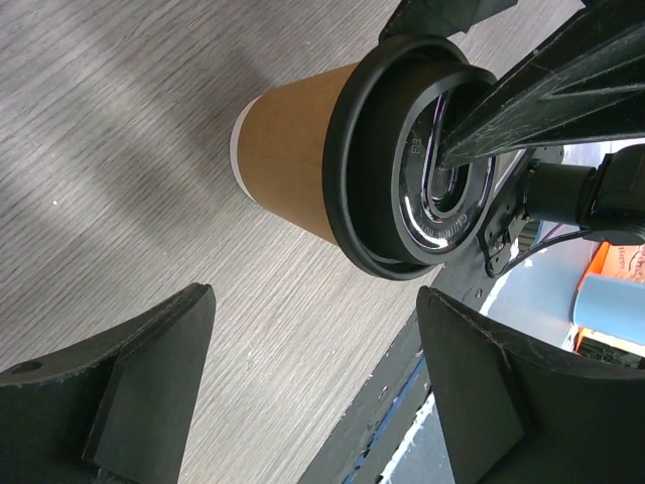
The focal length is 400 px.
which nearer the point at (142, 207) vs the point at (545, 75): The point at (545, 75).
est. distance the point at (16, 84) to the point at (465, 134): 15.3 centimetres.
the point at (153, 466) depth (from camera): 9.5 centimetres.
the point at (16, 84) depth (from camera): 13.5 centimetres.
line length the point at (153, 466) to the point at (347, 377): 22.3 centimetres.
the point at (273, 224) / the point at (142, 207) distance: 7.2 centimetres.
the point at (465, 134) observed depth: 12.7 centimetres.
